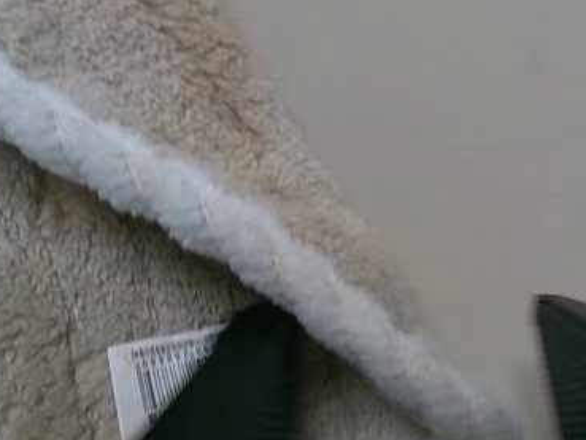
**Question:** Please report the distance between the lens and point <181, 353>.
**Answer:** I'd estimate 9.9 cm.

